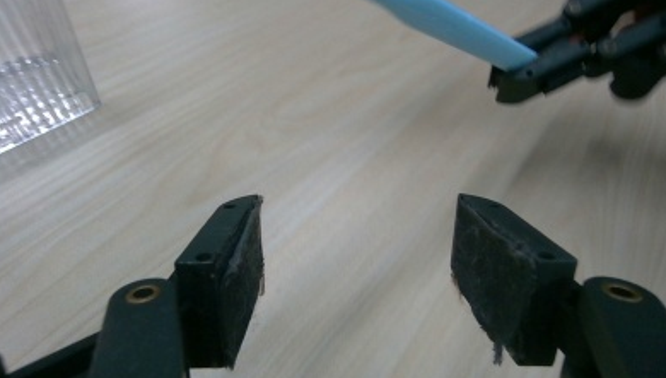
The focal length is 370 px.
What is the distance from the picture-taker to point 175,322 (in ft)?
0.197

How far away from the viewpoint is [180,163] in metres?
0.220

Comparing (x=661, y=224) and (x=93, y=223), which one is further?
(x=661, y=224)

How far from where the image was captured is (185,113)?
9.68 inches

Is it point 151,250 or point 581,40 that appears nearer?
point 151,250

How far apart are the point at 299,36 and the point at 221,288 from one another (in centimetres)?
29.4

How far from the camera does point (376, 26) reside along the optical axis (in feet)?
1.151

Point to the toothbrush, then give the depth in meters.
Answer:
[444,21], 0.147 meters

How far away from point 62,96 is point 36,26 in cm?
4.2

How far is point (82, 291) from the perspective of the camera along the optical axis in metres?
0.166

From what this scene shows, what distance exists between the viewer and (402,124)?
267 mm

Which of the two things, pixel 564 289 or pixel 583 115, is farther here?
pixel 583 115

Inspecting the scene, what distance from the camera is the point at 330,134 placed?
25.1cm

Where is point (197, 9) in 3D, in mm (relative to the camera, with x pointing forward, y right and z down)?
(330, -121, -160)

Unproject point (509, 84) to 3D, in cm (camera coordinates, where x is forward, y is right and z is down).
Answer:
(18.2, 8.6, -5.1)

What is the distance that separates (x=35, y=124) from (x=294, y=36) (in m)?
0.201

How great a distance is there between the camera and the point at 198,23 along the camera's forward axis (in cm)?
31.7

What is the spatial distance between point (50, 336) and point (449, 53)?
13.54 inches
